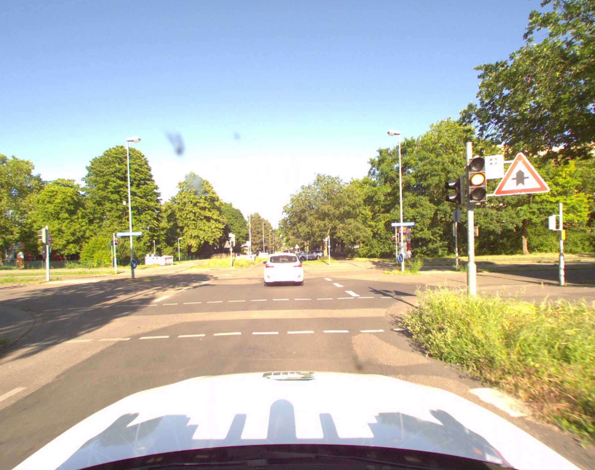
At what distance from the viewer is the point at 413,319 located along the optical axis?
5599mm

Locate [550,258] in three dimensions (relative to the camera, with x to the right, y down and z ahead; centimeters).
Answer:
(2831, 265, 3693)

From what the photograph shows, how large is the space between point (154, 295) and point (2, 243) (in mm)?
33098

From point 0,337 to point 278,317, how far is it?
16.8ft

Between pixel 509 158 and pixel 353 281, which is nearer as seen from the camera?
pixel 509 158

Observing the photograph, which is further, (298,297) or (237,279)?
(237,279)

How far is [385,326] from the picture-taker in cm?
640

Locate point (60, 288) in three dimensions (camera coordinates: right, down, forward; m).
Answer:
(-11.88, 2.65, 15.23)

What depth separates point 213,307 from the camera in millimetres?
8854

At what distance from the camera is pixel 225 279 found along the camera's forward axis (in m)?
18.7

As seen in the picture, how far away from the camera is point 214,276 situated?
67.1 ft

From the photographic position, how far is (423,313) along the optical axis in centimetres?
556

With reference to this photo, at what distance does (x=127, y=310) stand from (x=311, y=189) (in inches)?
1325

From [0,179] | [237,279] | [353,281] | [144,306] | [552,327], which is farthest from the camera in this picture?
[0,179]

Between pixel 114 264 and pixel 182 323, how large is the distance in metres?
30.0

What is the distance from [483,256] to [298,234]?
23.3 metres

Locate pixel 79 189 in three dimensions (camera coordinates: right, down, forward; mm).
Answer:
(-30503, -6201, 43338)

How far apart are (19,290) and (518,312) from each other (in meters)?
19.6

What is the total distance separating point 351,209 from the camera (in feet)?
137

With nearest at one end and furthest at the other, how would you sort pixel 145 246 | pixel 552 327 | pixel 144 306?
pixel 552 327, pixel 144 306, pixel 145 246

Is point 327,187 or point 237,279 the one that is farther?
point 327,187

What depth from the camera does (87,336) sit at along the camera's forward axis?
237 inches

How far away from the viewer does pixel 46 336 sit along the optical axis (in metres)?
6.18
